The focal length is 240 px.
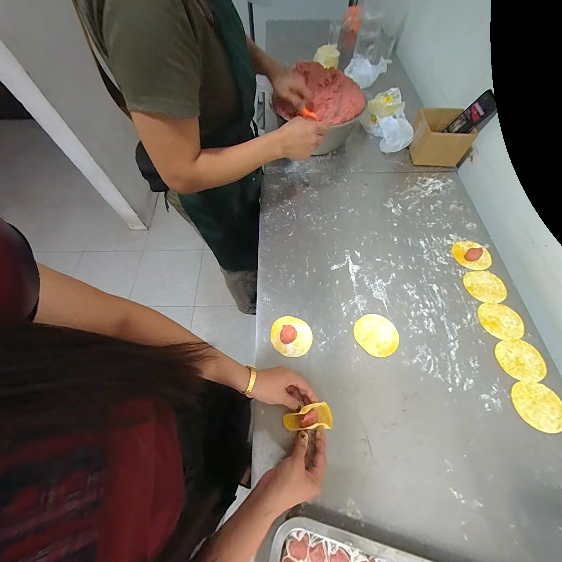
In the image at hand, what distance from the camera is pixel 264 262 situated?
588 millimetres

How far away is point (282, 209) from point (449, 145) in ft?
1.670

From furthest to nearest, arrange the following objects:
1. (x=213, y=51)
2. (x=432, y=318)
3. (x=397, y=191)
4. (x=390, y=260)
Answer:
(x=397, y=191)
(x=390, y=260)
(x=432, y=318)
(x=213, y=51)

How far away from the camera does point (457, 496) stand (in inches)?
15.31

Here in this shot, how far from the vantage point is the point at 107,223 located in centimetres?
151.0

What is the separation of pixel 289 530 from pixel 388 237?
1.993 feet

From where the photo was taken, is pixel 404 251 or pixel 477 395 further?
pixel 404 251

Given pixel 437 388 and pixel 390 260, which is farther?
pixel 390 260

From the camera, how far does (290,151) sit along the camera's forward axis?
0.528 meters

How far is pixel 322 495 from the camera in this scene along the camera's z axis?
39.0 centimetres

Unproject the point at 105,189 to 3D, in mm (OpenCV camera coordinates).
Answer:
(-1039, -541, 1415)

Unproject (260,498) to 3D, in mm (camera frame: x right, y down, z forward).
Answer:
(-27, 286, 314)

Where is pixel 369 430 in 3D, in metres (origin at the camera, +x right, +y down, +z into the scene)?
(0.159, 0.268, 0.430)

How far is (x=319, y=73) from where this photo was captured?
647 mm

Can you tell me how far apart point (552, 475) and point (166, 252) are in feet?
5.518

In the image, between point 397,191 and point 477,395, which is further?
point 397,191

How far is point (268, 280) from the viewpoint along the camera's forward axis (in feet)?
1.855

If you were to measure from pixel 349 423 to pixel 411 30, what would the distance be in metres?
1.495

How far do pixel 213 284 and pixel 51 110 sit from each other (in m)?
1.082

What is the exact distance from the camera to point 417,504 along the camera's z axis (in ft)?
1.266

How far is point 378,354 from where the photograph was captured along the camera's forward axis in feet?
1.600

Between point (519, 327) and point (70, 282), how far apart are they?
0.780 m

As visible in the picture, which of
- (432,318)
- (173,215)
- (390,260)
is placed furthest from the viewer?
(173,215)
